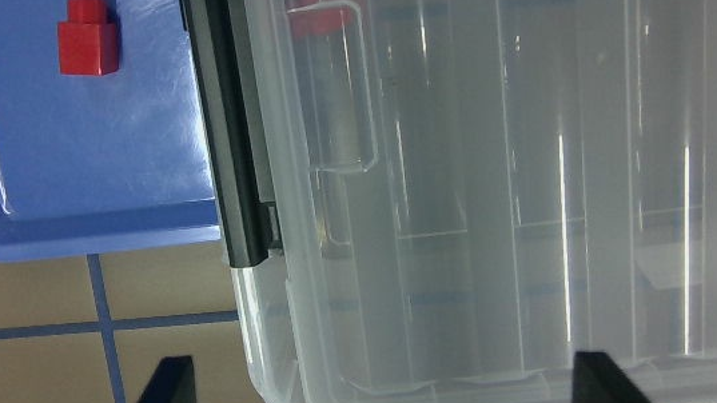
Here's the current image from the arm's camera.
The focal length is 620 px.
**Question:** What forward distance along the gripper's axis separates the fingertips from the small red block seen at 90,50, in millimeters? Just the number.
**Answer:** 295

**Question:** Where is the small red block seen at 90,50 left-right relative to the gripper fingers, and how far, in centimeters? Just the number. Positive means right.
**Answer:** -18.8

